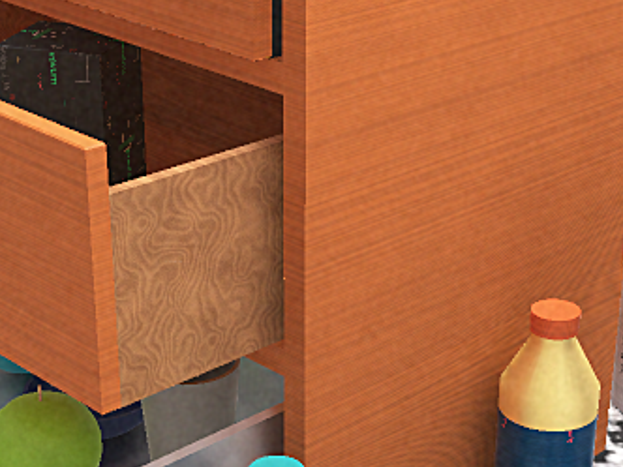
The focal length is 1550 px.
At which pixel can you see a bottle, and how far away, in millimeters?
[545,443], 934 millimeters

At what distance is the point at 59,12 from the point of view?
0.922m

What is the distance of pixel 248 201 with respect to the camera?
81.4 centimetres

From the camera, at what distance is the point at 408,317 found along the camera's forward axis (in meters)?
0.894

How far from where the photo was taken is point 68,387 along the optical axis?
0.799m

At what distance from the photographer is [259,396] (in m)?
1.031

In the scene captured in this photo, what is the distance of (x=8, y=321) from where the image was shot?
2.708ft

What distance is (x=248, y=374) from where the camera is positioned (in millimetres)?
1034
